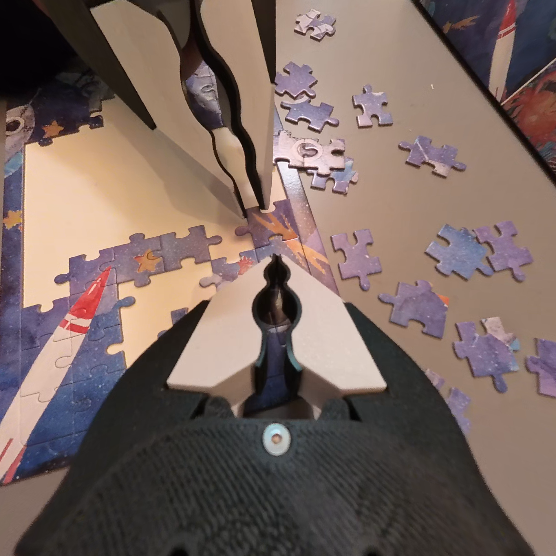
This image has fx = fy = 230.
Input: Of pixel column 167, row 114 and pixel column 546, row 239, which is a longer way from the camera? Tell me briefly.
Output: Probably pixel column 546, row 239.
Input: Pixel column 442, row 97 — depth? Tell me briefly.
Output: Roughly 19.1 cm from the viewpoint.
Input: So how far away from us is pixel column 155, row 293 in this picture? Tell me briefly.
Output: The depth is 15.4 cm.
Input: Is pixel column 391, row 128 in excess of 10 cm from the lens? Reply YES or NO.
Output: YES
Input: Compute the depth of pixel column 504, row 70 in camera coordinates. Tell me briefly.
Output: It's about 17.7 cm away.
